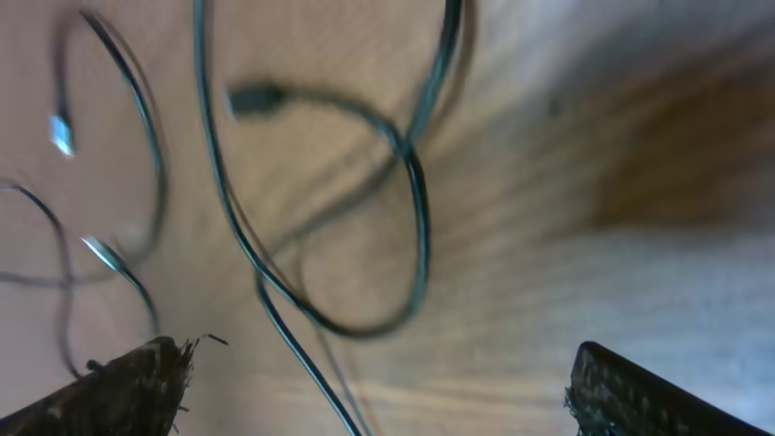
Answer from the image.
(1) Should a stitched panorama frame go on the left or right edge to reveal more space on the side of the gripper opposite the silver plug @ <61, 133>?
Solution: Right.
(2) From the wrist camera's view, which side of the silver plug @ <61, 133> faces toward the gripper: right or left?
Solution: Right.
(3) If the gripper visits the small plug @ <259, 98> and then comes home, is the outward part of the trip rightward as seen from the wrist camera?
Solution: No.
